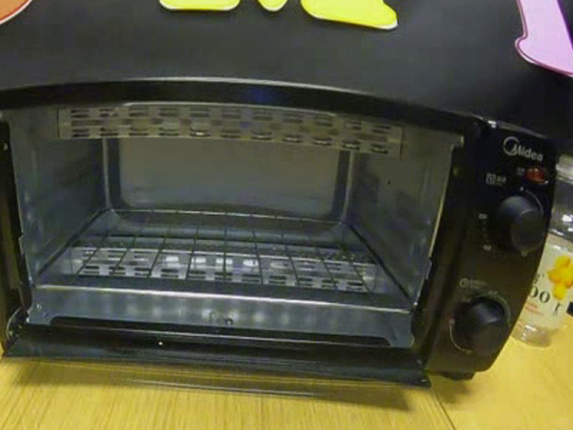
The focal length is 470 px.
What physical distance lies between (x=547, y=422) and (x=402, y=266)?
17.1cm

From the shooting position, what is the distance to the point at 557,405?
28.6cm

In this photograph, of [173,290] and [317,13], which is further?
[317,13]

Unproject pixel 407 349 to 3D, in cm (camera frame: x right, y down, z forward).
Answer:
(8.1, 9.1, 27.6)

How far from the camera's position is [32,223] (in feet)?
0.863

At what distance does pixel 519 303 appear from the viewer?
26.6 centimetres

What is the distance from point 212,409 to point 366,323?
0.379 feet

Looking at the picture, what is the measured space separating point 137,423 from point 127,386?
1.48 inches

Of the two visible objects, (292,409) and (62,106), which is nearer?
(62,106)

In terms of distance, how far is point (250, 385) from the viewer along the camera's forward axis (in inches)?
10.67

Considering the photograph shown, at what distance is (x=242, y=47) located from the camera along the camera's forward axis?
63.2cm

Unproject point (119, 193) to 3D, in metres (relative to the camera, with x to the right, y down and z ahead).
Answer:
(-0.181, -0.032, 0.485)

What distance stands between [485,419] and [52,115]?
35.3 cm

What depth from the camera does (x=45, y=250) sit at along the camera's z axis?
0.937 ft

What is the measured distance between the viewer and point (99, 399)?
23.4 cm

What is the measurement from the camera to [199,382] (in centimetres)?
26.7

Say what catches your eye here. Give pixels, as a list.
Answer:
- glass bottle [557, 269]
- black electric oven [250, 217]
